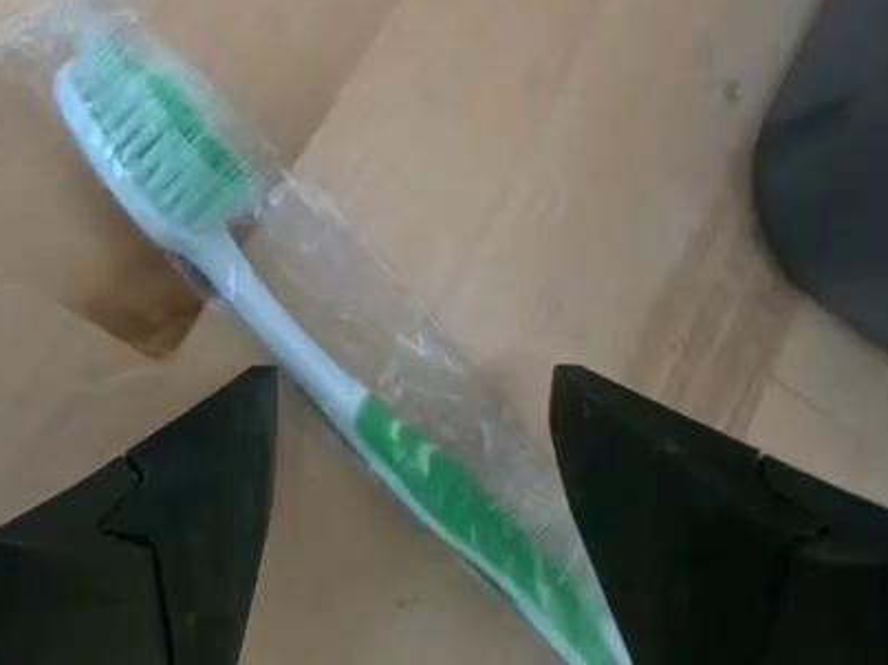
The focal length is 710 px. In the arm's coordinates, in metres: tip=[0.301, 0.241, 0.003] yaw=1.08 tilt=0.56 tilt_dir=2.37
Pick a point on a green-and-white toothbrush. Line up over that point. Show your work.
Green-and-white toothbrush: at (298, 344)
Where the gripper would land: (404, 393)
Error right in the picture ≈ -0.018 m
Error up in the picture ≈ 0.008 m
Picture right, in the arm's axes = (cos(yaw), sin(yaw)) = (cos(1.08), sin(1.08)) = (0.471, 0.882)
Picture up, in the arm's axes = (-sin(yaw), cos(yaw)) = (-0.882, 0.471)
Move = error right · picture right + error up · picture up = -0.018 · (0.471, 0.882) + 0.008 · (-0.882, 0.471) = (-0.016, -0.012) m
Target = tip + move = (0.301, 0.241) + (-0.016, -0.012) = (0.285, 0.229) m
Length of the move = √((-0.016)² + (-0.012)²) = 0.02000 m
Lined up already (within 0.02 m)? 0.02000 ≥ 0.02, so no
